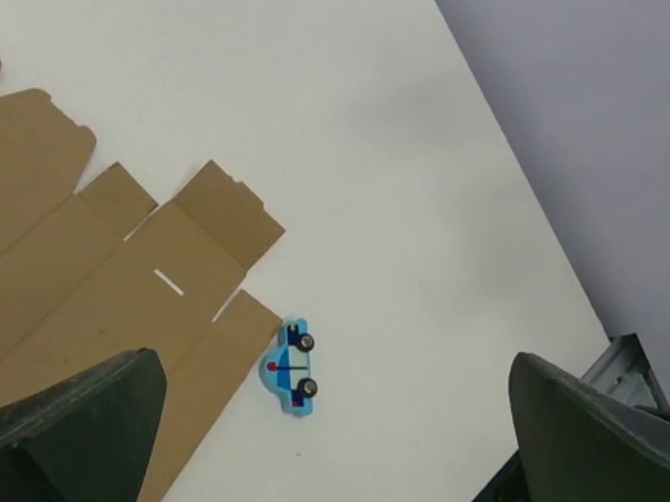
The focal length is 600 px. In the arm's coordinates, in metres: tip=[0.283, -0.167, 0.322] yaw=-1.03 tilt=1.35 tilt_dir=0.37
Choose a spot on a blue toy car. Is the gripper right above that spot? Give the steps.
Blue toy car: at (286, 366)
Where the gripper would land: (53, 472)
Gap right in the image: about 0.160 m
Gap up in the image: about 0.097 m
Image right, in the arm's axes = (cos(yaw), sin(yaw)) = (cos(-1.03), sin(-1.03)) = (0.515, -0.857)
Image up, in the arm's axes = (-sin(yaw), cos(yaw)) = (0.857, 0.515)
Move = gap right * image right + gap up * image up = 0.160 * (0.515, -0.857) + 0.097 * (0.857, 0.515) = (0.166, -0.087) m
Target = tip + move = (0.283, -0.167) + (0.166, -0.087) = (0.449, -0.254) m
Length of the move = sqrt(0.166^2 + (-0.087)^2) = 0.187 m
Lined up (within 0.02 m)? 0.187 >= 0.02, so no
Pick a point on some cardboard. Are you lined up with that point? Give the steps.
Cardboard: at (3, 282)
Where the gripper would land: (53, 472)
Gap right in the image: about -0.054 m
Gap up in the image: about 0.119 m
Image right, in the arm's axes = (cos(yaw), sin(yaw)) = (cos(-1.03), sin(-1.03)) = (0.515, -0.857)
Image up, in the arm's axes = (-sin(yaw), cos(yaw)) = (0.857, 0.515)
Move = gap right * image right + gap up * image up = -0.054 * (0.515, -0.857) + 0.119 * (0.857, 0.515) = (0.074, 0.108) m
Target = tip + move = (0.283, -0.167) + (0.074, 0.108) = (0.357, -0.059) m
Length of the move = sqrt(0.074^2 + 0.108^2) = 0.131 m
Lined up (within 0.02 m)? 0.131 >= 0.02, so no
